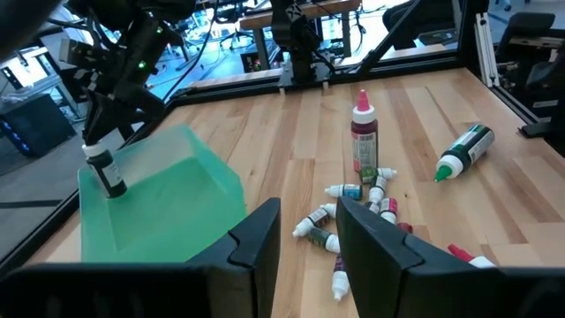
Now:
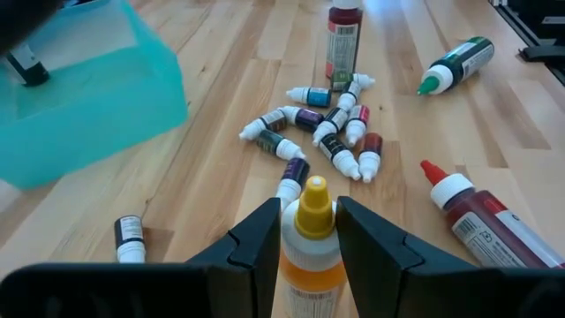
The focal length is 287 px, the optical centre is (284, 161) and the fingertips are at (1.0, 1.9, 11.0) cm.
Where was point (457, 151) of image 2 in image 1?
[479, 231]
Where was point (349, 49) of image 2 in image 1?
[371, 150]
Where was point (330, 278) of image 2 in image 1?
out of view
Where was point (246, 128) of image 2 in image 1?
[298, 227]
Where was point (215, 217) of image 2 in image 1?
[284, 308]
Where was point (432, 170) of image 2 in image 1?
[458, 253]
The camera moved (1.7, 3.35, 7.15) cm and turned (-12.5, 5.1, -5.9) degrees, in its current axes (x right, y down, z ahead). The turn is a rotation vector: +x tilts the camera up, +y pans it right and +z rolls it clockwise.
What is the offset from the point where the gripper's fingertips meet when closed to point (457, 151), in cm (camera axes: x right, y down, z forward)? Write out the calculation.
Same point in image 1: (479, 231)
Lens distortion: small
With the camera's turn undone = (479, 231) rotated by (12.5, -5.1, 5.9) degrees = (434, 182)
Shift in y = 182 - 151 = 31 px
Pixels from centre = 182 - 161 = 21 px
Depth = (focal length · move down - pixels from centre · move ahead) / shift = (287 · 3.35 - 21 · 7.15) / 31 = (961.45 - 150.15) / 31 = 811.3 / 31 = 26.2 cm
Right of the camera ≈ 16.0 cm
Down from the camera ≈ -0.9 cm
Offset = (right, down, depth) - fingertips = (16.0, -0.9, 26.2) - (1.0, 1.9, 11.0) = (15.0, -2.8, 15.2) cm
Would the fingertips close on that exact spot? no
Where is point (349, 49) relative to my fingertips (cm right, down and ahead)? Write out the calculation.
Same point in image 1: (371, 150)
Lens distortion: small
With the camera's turn undone = (371, 150) rotated by (12.5, -5.1, 5.9) degrees = (350, 95)
Shift in y = 95 - 49 = 46 px
Pixels from centre = 95 - 161 = -66 px
Depth = (focal length · move down - pixels from centre · move ahead) / shift = (287 · 3.35 - (-66) · 7.15) / 46 = (961.45 - (-471.9)) / 46 = 1433.35 / 46 = 31.2 cm
Right of the camera ≈ 7.1 cm
Down from the camera ≈ -12.3 cm
Offset = (right, down, depth) - fingertips = (7.1, -12.3, 31.2) - (1.0, 1.9, 11.0) = (6.1, -14.2, 20.2) cm
Would the fingertips close on that exact spot? no
